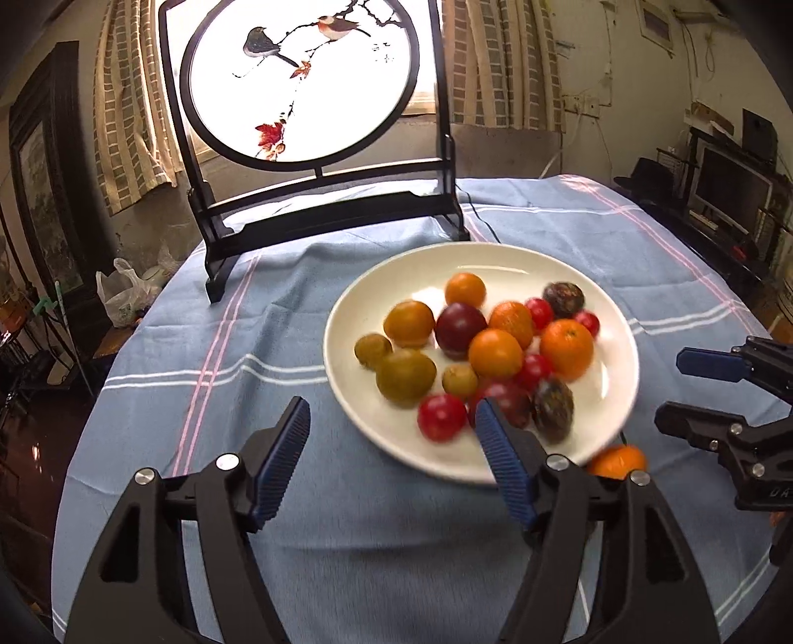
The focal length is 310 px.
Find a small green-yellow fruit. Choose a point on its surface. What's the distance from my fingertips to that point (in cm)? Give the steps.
Where the fingertips would meet: at (391, 405), depth ≈ 13.1 cm
Small green-yellow fruit: at (370, 348), depth ≈ 22.4 cm
Ahead = object depth - fingertip depth = 22.4 - 13.1 = 9.3 cm
Right of the fingertips ≈ -1.5 cm
Down from the fingertips ≈ -1.8 cm
Total distance = sqrt(ahead^2 + right^2 + down^2) = sqrt(9.3^2 + (-1.5)^2 + (-1.8)^2) = 9.6 cm
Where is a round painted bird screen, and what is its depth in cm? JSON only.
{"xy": [298, 83], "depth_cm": 26.6}
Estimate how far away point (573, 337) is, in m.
0.19
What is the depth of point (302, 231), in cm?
39.2
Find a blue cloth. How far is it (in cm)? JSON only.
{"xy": [248, 346], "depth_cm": 26.2}
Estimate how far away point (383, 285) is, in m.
0.29
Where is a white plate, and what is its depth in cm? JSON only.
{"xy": [496, 253], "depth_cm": 31.1}
